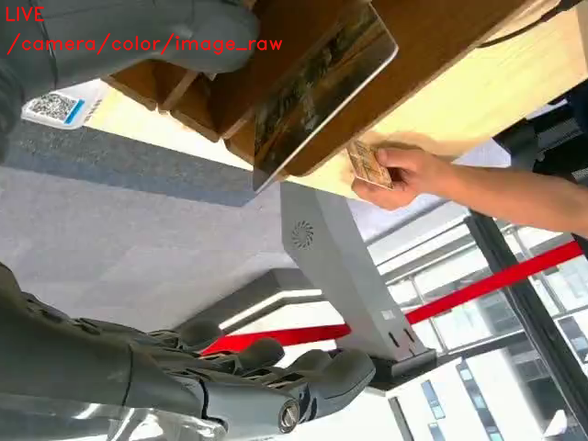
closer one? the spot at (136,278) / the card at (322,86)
The card at (322,86)

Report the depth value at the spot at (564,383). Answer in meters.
About 2.64 m

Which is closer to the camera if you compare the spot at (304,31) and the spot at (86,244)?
The spot at (304,31)

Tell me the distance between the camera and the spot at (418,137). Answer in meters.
About 0.48 m

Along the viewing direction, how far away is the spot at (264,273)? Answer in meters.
About 3.41 m

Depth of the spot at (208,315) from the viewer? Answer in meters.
About 3.77 m

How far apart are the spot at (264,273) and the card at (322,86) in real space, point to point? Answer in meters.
About 3.35 m

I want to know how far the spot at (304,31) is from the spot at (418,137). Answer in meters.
About 0.38 m

